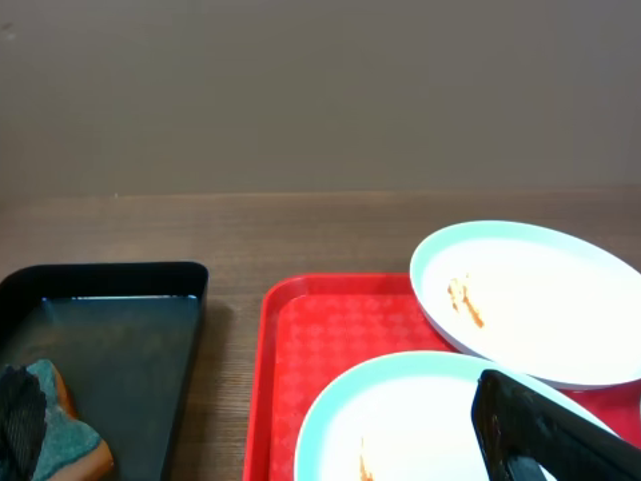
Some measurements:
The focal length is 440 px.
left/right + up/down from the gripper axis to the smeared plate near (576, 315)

You'd move 261 millimeters to the right and 136 millimeters down.

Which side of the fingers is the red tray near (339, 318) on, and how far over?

About 71 millimeters to the right, I think.

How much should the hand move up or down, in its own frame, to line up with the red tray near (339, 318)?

In the end effector's frame, the vertical correction needed to align with the red tray near (339, 318) is 149 millimeters down.

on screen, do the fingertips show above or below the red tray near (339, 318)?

The fingertips appear below the red tray near (339, 318) in the image.

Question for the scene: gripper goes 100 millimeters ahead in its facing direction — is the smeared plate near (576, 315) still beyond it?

Yes.

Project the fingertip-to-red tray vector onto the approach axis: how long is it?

Estimated 233 millimeters.

